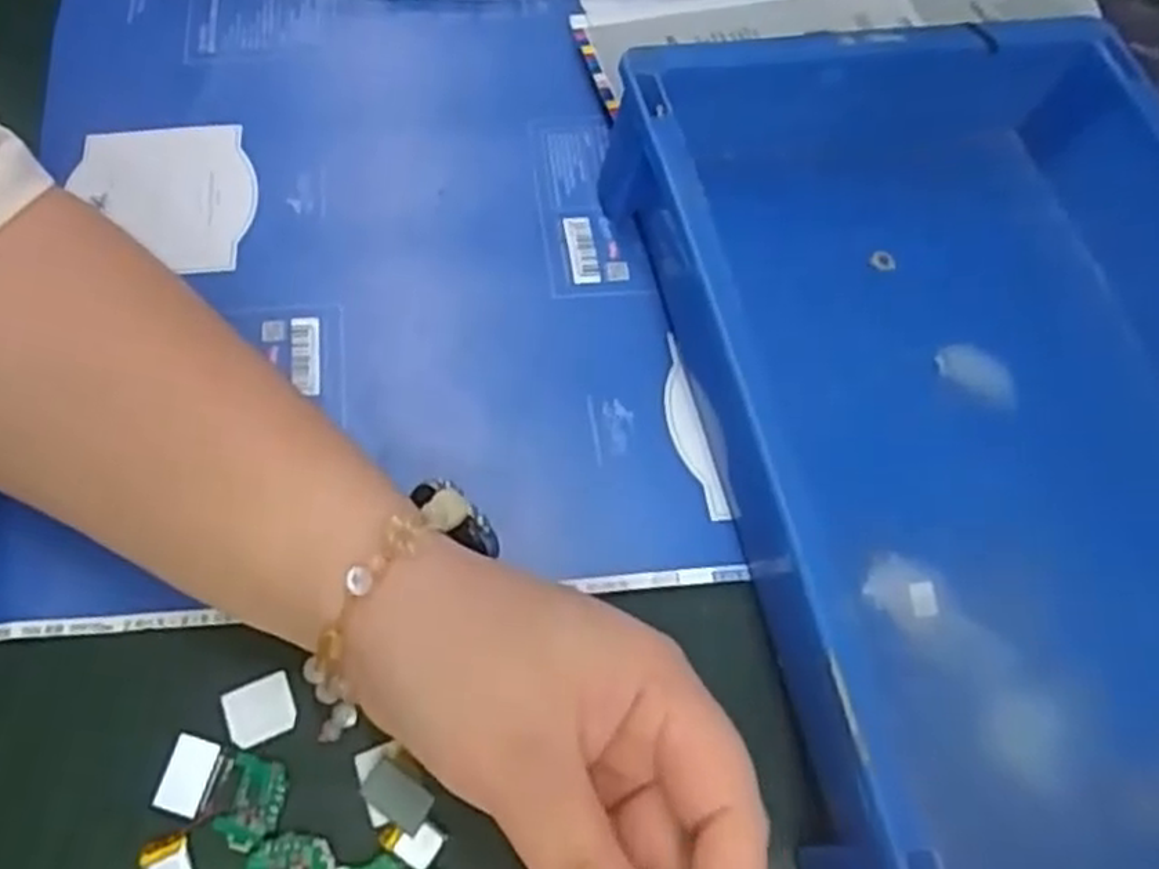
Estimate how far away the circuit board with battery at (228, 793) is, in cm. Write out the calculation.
Endpoints: (164, 768), (281, 817)
True span ≈ 3.9 cm
Span in the image = √((281 − 164)² + (817 − 768)²) = 127 px
Focal length ≈ 950 px
Depth = focal length × true span / span in the image = 950 × 3.9 / 127 = 29.2 cm
